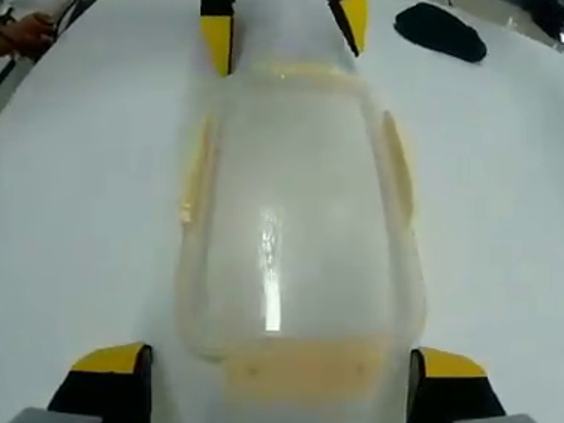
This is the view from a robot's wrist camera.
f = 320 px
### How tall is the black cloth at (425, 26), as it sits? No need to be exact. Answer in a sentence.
In this pose, the height of the black cloth at (425, 26) is 3 centimeters.

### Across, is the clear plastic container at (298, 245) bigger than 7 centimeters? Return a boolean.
true

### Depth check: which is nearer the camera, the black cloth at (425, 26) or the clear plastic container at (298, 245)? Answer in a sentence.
Of the black cloth at (425, 26) and the clear plastic container at (298, 245), the camera is closer to the clear plastic container.

